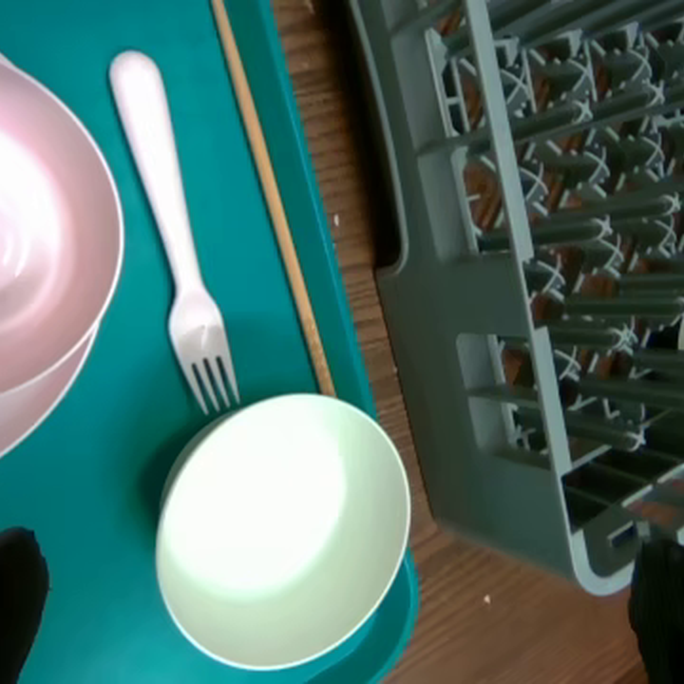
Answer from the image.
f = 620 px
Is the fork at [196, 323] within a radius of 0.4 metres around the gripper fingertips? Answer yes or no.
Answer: Yes
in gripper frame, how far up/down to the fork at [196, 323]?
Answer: 0.043 metres down
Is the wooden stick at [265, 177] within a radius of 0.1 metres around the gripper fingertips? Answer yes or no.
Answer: No
